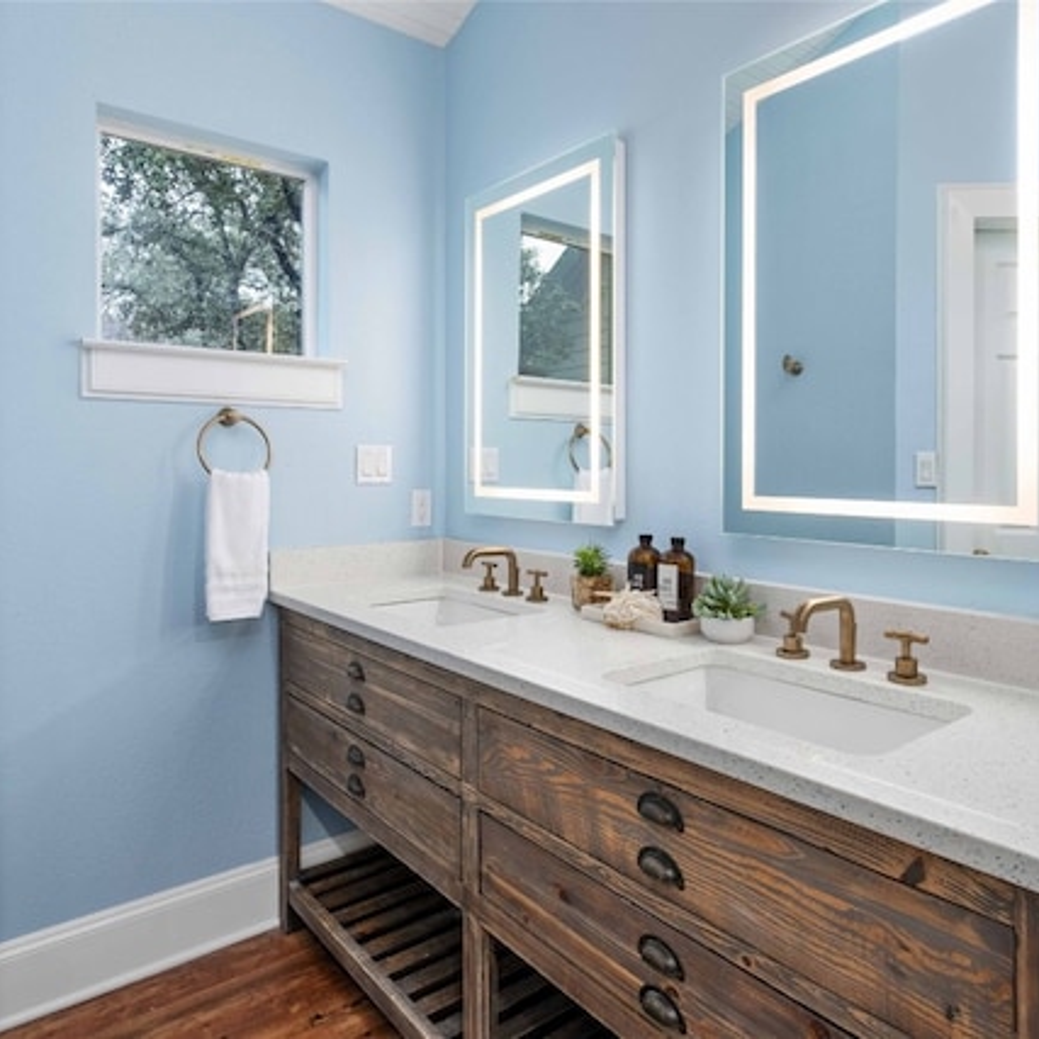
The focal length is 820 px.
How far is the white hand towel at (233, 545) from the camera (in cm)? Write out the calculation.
Edge pixels: (239, 471), (234, 621)
Physical size ~ 35.9 cm
Size in the image = sqrt((239 - 234)**2 + (621 - 471)**2) = 150 px
Depth = focal length * physical size / size in the image = 820 * 35.9 / 150 = 196.3 cm
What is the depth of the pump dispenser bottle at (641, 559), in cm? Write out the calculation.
Edge pixels: (645, 533), (640, 591)
Physical size ~ 12.0 cm
Size in the image = sqrt((645 - 640)**2 + (591 - 533)**2) = 58 px
Depth = focal length * physical size / size in the image = 820 * 12.0 / 58 = 169.7 cm
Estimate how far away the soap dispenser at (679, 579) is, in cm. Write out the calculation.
Edge pixels: (677, 536), (677, 622)
Physical size ~ 17.0 cm
Size in the image = 622 - 536 = 86 px
Depth = focal length * physical size / size in the image = 820 * 17.0 / 86 = 162.1 cm
